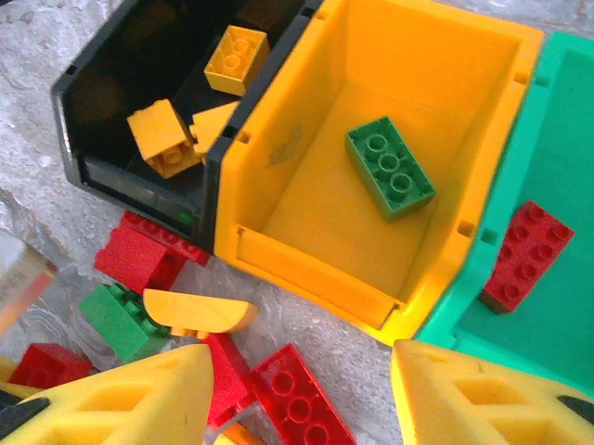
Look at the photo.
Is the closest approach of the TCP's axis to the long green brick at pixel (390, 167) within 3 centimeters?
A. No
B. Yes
A
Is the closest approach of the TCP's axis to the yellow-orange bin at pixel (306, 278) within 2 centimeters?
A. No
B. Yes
A
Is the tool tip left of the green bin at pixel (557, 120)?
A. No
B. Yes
B
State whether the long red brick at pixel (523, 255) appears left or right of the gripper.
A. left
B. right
B
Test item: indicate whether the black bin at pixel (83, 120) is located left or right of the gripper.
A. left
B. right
A
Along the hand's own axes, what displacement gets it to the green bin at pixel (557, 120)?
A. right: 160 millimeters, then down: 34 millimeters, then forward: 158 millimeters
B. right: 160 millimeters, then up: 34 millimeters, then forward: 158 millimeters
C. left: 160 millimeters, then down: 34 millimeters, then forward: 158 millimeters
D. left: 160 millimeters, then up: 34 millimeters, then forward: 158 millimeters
B
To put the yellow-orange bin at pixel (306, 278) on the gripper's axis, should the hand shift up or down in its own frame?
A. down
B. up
A
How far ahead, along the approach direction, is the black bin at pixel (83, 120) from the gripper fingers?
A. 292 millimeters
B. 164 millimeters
B
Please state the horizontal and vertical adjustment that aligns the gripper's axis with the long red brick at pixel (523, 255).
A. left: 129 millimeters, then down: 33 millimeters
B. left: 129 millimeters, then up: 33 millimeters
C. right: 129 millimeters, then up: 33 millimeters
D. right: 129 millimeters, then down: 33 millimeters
D
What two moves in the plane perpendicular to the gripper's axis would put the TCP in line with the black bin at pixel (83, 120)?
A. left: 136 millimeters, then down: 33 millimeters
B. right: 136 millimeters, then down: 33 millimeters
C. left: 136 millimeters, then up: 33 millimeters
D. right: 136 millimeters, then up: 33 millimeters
C
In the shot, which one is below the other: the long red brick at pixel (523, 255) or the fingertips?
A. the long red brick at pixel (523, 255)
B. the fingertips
B
